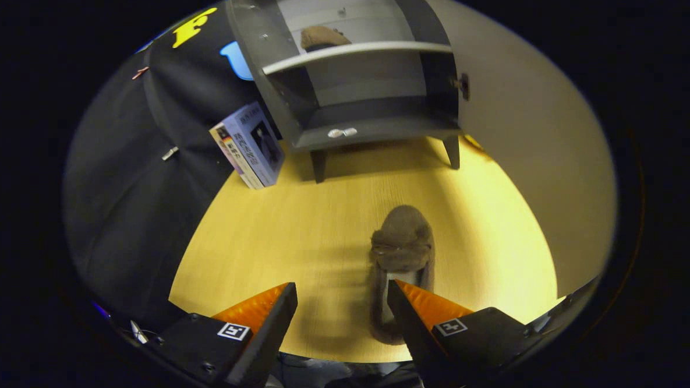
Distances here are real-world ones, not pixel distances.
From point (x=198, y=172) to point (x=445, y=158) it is ninety-nine centimetres.
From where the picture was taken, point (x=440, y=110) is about thirty-seven centimetres away.
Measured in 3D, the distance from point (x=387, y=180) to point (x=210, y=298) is forty-seven centimetres.
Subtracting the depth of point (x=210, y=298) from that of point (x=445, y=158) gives fifteen centimetres.
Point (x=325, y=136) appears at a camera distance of thirty-five centimetres.
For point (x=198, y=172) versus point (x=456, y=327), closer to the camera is point (x=456, y=327).
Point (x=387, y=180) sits thirty-nine centimetres from the camera.
